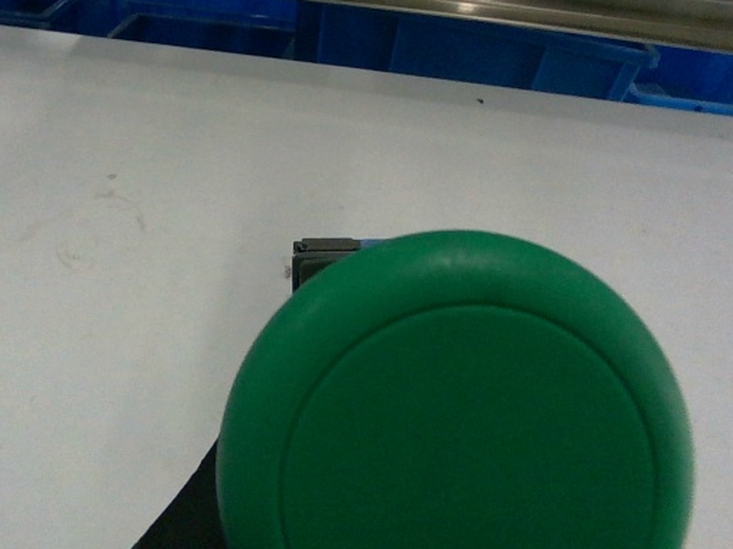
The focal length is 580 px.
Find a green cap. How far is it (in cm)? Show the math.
Pixel: (456, 408)
Endpoints: (229, 403), (683, 403)
Apparent size = 683 - 229 = 454 px
True size ≈ 5.5 cm
Distance = focal length × true size / apparent size = 580 × 5.5 / 454 = 7.0 cm
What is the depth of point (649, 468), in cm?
6.7
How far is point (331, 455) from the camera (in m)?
0.069
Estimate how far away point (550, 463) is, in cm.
6.7
